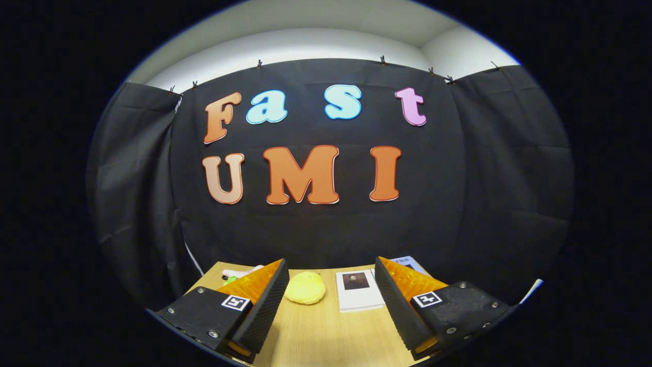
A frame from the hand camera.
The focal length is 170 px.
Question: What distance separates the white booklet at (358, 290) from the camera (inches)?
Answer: 19.8 in

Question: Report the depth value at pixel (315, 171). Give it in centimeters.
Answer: 78.1 cm

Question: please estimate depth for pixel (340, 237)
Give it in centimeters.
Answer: 80.8 cm

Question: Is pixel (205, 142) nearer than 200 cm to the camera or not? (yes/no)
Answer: yes

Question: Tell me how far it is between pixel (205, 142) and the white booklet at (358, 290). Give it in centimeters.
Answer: 114.2 cm

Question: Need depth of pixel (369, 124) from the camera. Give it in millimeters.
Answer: 766 mm

